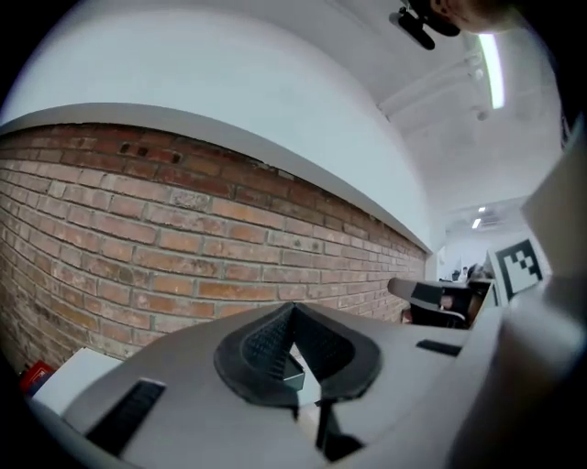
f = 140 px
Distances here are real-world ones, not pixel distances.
**Question:** Please determine how far apart pixel 175,231 and pixel 202,310 are.
**Answer:** 22.6 centimeters

**Question:** Work out how far pixel 215,244 is from the camera's viewpoint.
**Answer:** 35.8 centimeters

**Question:** What is the Euclidean distance between pixel 185,265 and pixel 316,125?
**Answer:** 61.7 centimeters

**Question:** Please tell me the depth of pixel 175,231 as seen from the camera.
**Answer:** 30.4 centimeters

**Question:** what's the gap in depth from pixel 202,310 to pixel 316,125
**Answer:** 10.8 centimeters

**Question:** Distance of pixel 173,166 from the lens?
**Answer:** 30.6 centimeters

**Question:** How far away does pixel 215,132 sit from the point where this was shot?
**Answer:** 28.5 centimeters

